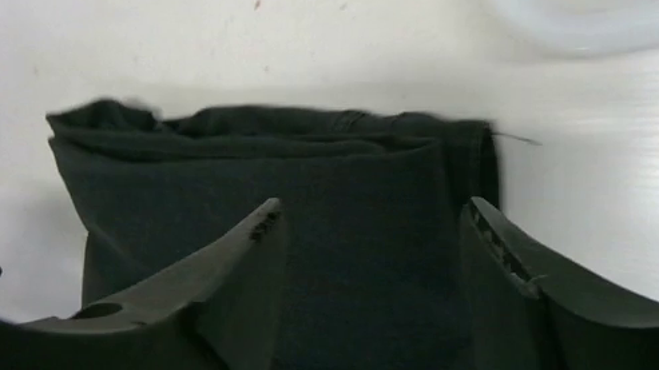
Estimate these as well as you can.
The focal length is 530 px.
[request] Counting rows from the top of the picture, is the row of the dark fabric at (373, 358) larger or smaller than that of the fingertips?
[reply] Larger
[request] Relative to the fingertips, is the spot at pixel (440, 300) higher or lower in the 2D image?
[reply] Lower
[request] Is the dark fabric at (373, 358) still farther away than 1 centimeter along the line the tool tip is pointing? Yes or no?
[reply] Yes
